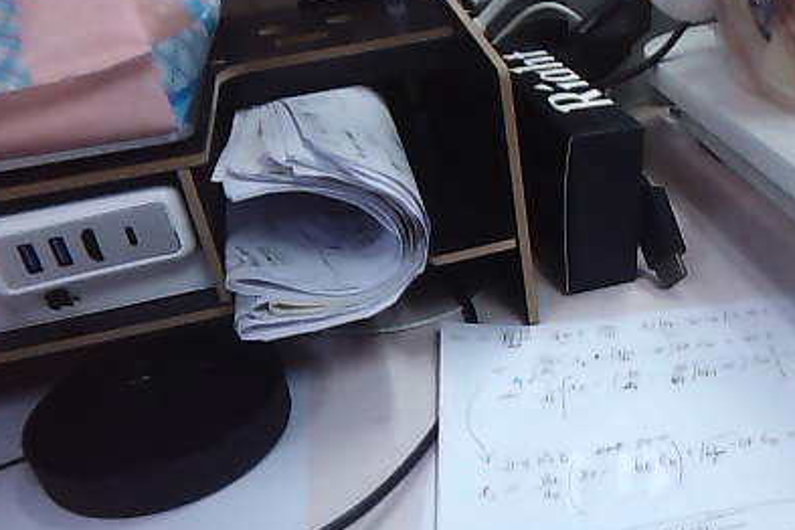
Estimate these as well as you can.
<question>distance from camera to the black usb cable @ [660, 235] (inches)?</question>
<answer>17.1</answer>
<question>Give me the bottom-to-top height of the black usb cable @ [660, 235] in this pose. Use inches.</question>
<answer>1.6</answer>
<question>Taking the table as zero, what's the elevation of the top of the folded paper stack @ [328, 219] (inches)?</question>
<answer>4.3</answer>
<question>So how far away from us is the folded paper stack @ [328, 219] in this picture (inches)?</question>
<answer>15.6</answer>
